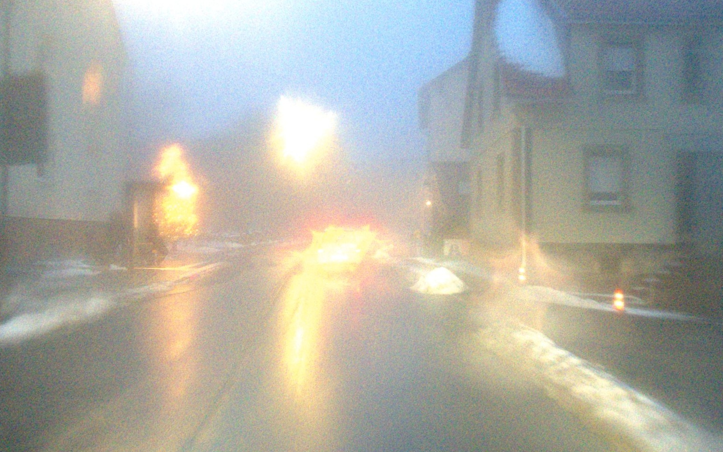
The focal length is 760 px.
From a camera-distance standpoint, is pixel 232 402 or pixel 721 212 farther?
pixel 721 212

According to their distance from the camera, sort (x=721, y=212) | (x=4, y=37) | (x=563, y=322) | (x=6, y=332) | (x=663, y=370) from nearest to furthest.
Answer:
(x=663, y=370)
(x=6, y=332)
(x=563, y=322)
(x=721, y=212)
(x=4, y=37)

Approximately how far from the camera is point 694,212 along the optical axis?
18.8 meters

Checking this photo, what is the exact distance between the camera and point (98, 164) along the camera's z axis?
2726 centimetres

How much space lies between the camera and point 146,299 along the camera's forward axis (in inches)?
614

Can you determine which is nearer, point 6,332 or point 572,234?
point 6,332

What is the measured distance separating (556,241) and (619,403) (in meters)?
13.5

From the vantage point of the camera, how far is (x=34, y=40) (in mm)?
22181

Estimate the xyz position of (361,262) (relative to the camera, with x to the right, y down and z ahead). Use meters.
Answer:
(-0.01, 1.14, 24.91)

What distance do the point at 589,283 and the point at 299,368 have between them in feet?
42.4

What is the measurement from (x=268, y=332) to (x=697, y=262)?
38.9 ft

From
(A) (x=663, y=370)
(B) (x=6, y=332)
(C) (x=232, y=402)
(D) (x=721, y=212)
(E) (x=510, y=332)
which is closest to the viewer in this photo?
(C) (x=232, y=402)

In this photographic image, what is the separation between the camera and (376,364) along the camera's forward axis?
27.6 feet

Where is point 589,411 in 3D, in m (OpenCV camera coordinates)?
(1.87, 1.45, 6.13)

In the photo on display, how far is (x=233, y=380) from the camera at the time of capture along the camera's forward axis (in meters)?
7.61

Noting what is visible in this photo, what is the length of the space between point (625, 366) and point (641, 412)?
196 centimetres

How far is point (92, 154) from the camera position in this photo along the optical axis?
88.9 ft

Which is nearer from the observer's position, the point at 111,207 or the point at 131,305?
the point at 131,305

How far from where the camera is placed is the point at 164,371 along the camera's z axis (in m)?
7.92

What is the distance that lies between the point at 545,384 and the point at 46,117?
34.4 feet

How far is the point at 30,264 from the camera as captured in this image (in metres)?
22.3

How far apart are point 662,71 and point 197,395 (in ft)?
53.3

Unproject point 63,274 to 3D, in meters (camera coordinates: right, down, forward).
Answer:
(-7.66, 1.20, 19.80)
